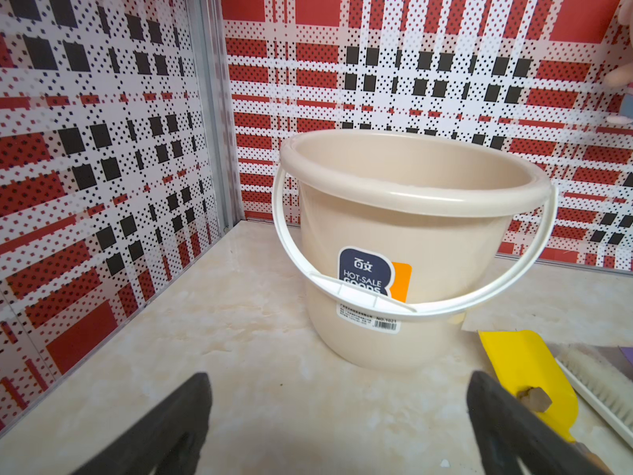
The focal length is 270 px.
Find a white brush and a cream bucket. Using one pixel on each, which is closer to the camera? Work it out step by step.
White brush: pixel (612, 394), depth ≈ 23.8 cm
Cream bucket: pixel (406, 247), depth ≈ 16.8 cm
Depths: 16.8 < 23.8
Answer: cream bucket
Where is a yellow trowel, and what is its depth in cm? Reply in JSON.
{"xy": [529, 370], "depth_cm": 26.2}
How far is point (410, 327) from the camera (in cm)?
20.3
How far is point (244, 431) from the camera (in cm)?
21.0
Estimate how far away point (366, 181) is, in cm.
15.1
